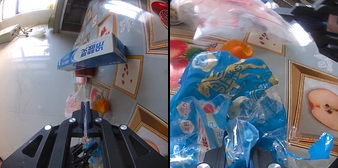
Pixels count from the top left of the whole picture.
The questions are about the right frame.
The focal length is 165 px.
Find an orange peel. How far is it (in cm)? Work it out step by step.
Location: (237, 47)
Endpoints: (225, 42), (252, 55)
Span in the image = sqrt((252 - 225)**2 + (55 - 42)**2) = 30 px
Physical span ~ 3.5 cm
Distance from the camera = focal length * physical span / span in the image = 165 * 3.5 / 30 = 19.2 cm
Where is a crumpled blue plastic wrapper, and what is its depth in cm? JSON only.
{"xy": [227, 99], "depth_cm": 11.0}
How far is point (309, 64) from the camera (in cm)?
23.0
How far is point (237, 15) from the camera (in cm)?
11.4
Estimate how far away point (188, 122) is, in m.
0.11
